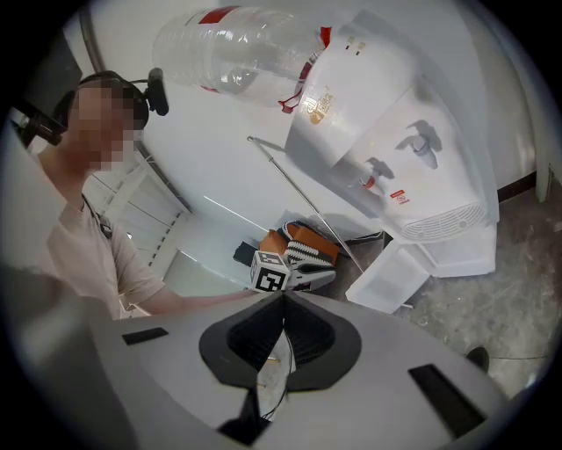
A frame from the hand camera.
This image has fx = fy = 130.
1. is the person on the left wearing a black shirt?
No, the shirt is a pale, light color.
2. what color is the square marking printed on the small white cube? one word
Black
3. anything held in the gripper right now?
No, it doesn't appear to be holding anything.
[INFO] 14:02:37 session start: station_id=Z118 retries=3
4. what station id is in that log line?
Station Z118
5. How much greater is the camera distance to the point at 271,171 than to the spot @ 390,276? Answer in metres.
0.348
